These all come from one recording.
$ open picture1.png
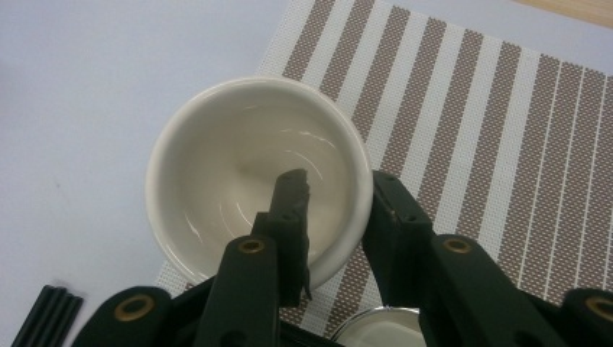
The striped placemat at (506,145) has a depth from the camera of 168 millimeters.
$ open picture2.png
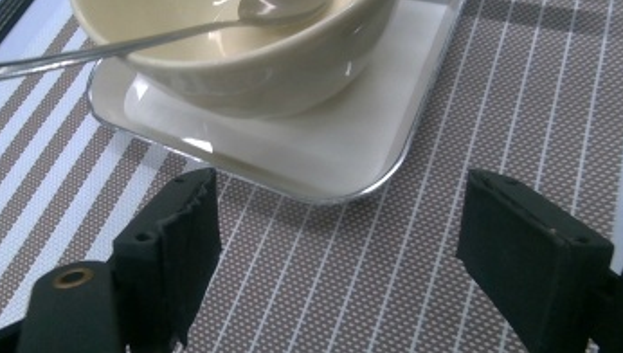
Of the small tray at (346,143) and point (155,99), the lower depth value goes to the small tray at (346,143).
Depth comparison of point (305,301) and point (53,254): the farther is point (53,254).
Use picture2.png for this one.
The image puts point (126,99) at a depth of 192 millimeters.
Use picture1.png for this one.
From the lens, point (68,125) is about 169 millimeters away.
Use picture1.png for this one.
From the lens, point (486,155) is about 166 millimeters away.
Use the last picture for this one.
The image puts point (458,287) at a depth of 140 millimeters.
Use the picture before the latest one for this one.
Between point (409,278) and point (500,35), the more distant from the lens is point (500,35).
